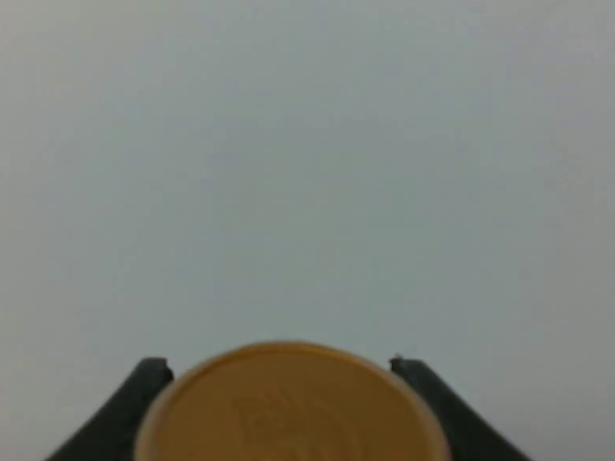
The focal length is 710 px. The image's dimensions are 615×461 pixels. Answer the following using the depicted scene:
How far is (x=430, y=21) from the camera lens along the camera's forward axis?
23.2cm

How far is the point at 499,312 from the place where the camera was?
268 mm

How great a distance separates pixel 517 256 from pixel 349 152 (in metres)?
0.07

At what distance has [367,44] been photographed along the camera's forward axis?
23.2 cm

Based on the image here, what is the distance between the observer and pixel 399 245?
0.25 m

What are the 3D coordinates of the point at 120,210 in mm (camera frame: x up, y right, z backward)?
(7, -63, -240)

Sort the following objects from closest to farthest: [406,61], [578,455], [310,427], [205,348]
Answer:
[310,427], [406,61], [205,348], [578,455]

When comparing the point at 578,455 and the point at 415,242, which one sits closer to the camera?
the point at 415,242

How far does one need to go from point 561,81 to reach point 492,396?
12.0cm

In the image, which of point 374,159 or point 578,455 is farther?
point 578,455

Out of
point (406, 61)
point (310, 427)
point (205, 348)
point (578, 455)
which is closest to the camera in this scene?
point (310, 427)

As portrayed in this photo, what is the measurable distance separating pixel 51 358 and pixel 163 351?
4.0cm

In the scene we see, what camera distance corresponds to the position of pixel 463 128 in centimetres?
24.3

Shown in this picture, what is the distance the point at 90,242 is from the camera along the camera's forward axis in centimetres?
24.2

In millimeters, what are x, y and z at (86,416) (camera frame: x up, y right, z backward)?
(-70, -82, -263)

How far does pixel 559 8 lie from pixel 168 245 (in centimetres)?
15.0

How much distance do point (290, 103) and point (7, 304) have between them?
0.12 m

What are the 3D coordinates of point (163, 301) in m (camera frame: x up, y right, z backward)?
(-0.025, -0.051, -0.251)

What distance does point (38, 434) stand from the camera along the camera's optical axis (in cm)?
26.3

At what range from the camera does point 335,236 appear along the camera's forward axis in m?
0.25

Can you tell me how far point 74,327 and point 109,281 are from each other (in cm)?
2.2

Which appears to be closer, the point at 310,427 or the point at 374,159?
the point at 310,427

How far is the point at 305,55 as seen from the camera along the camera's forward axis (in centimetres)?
23.2
